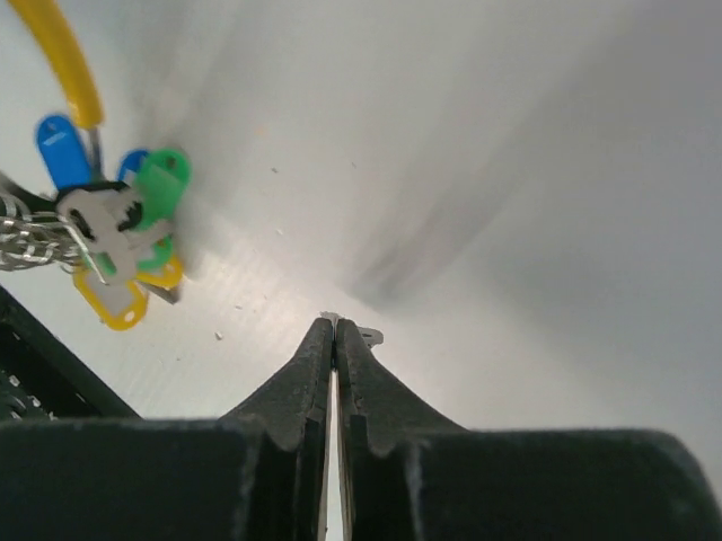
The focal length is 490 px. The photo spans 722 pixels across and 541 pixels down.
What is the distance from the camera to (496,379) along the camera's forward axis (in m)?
0.21

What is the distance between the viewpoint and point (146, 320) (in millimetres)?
246

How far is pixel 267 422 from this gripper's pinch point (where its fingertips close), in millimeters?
77

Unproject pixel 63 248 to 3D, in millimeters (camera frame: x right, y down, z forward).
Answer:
(-118, -9, 186)

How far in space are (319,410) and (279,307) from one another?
0.495 ft

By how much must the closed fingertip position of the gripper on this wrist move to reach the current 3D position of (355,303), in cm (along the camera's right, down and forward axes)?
(0.6, -0.2, 7.1)

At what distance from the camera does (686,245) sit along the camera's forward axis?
188 millimetres

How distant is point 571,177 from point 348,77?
0.10m

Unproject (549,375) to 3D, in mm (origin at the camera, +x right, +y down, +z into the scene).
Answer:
(79, 44, 207)

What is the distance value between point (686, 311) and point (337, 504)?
7.09 inches

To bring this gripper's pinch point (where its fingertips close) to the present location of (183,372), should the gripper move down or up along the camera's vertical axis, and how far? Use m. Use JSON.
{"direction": "down", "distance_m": 0.036}

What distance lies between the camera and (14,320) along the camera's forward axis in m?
0.28

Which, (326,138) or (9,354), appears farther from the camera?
(9,354)

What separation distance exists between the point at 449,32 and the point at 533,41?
0.03m

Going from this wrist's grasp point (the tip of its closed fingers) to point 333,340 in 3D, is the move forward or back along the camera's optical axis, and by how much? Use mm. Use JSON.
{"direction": "back", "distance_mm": 27}

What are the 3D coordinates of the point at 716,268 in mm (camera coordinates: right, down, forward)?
(134, -1, 187)

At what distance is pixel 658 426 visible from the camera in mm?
201

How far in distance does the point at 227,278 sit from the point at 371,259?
7.2 centimetres

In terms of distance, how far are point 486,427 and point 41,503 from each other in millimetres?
209

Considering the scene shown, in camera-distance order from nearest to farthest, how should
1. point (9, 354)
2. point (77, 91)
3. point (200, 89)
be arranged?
point (77, 91)
point (200, 89)
point (9, 354)

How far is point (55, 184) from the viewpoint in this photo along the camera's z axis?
242mm

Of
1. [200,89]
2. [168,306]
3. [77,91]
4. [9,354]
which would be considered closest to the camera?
[77,91]

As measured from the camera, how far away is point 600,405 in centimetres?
20.4

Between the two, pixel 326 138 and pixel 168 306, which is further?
pixel 168 306

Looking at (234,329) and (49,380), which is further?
(49,380)

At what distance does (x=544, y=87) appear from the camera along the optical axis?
0.624 feet

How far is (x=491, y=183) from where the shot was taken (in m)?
0.20
